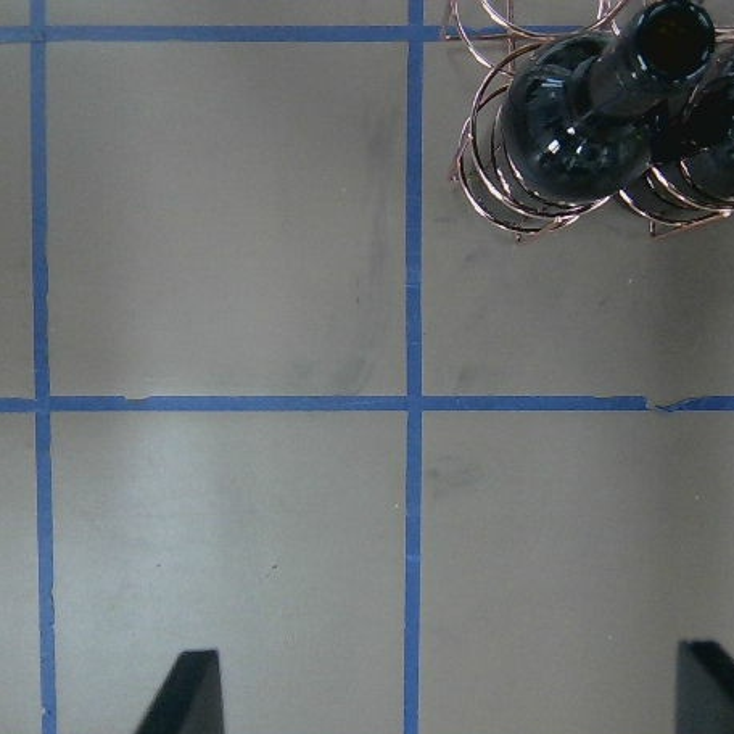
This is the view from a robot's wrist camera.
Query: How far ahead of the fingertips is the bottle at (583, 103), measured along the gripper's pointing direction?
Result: 15.4 centimeters
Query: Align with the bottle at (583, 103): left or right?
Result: right
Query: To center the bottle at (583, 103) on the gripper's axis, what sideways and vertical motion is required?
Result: right by 6.6 centimeters; up by 15.9 centimeters
